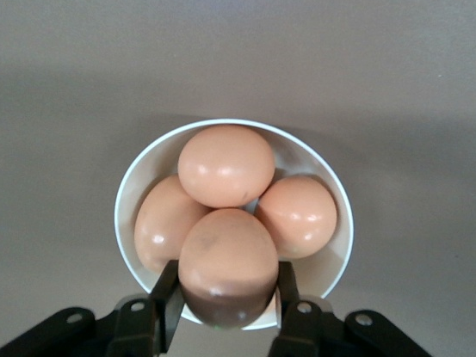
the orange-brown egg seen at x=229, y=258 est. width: 4.2 centimeters
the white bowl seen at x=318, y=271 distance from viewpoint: 17.8 centimeters
